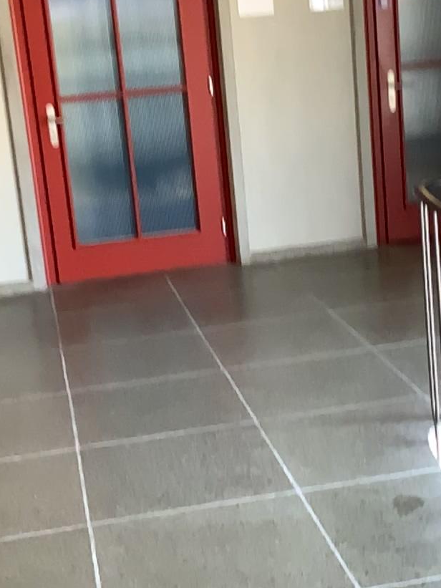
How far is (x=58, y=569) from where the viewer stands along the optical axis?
3.38 m

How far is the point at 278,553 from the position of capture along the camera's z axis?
3379mm

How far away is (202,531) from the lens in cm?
355

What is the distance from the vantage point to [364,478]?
3846mm

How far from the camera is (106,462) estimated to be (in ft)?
13.6
